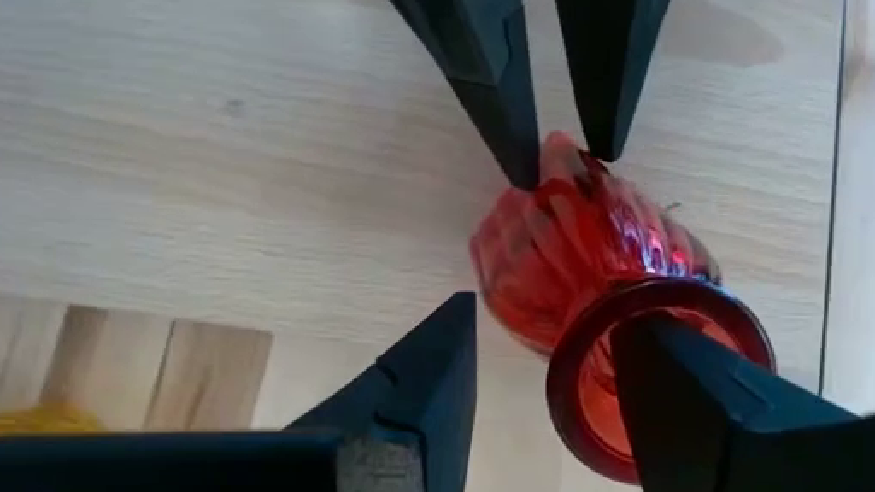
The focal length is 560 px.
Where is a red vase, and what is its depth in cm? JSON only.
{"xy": [588, 262], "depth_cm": 13.1}
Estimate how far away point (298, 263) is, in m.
0.20
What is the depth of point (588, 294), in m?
0.12
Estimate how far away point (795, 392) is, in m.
0.07
